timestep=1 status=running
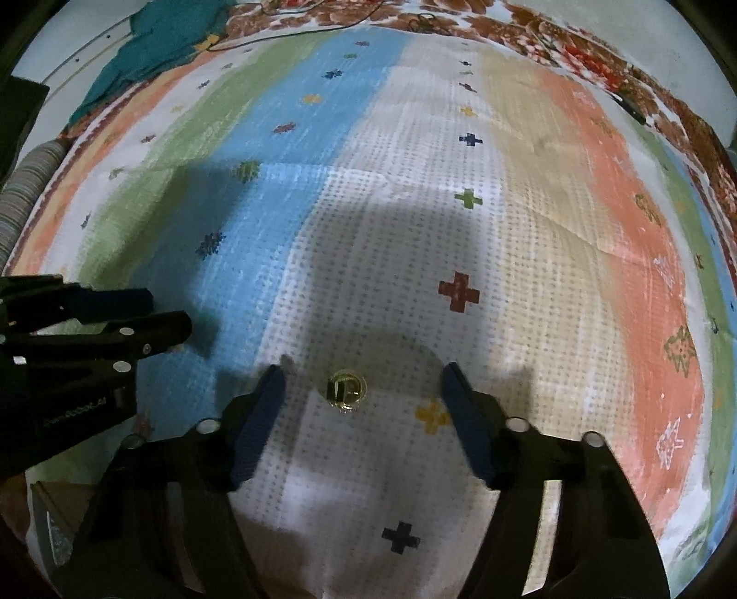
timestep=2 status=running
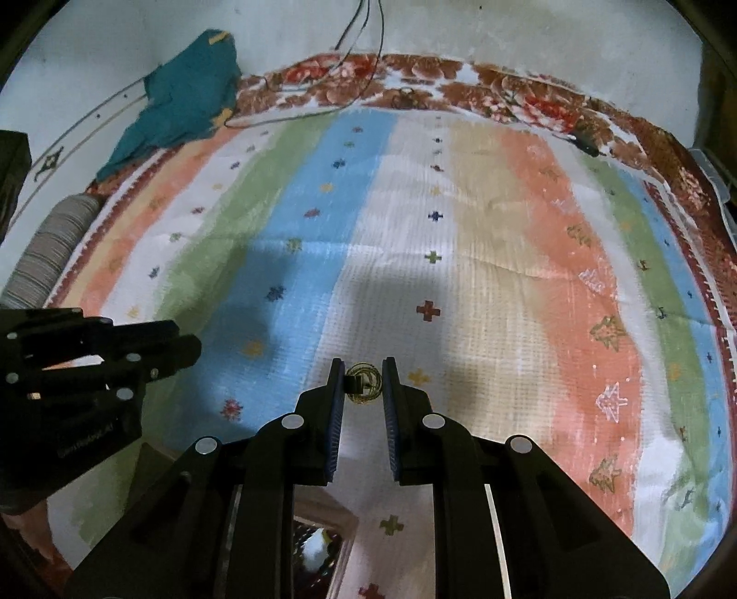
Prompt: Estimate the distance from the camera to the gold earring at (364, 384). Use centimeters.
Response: 11.5

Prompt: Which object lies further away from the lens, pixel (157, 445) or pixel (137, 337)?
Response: pixel (157, 445)

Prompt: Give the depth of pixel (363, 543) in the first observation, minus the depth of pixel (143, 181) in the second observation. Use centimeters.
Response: -36.7

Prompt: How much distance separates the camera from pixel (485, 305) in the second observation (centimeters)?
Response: 23.1

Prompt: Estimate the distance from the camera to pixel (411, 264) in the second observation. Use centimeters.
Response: 26.0

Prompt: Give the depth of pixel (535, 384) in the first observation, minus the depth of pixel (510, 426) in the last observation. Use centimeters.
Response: -6.7

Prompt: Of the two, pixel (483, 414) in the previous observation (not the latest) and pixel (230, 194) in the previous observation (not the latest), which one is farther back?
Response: pixel (230, 194) in the previous observation (not the latest)

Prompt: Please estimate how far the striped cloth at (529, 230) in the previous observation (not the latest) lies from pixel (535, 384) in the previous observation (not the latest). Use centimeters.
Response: 8.4

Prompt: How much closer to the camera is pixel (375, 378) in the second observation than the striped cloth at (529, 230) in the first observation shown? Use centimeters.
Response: 2.2

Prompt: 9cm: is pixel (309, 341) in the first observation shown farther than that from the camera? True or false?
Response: True

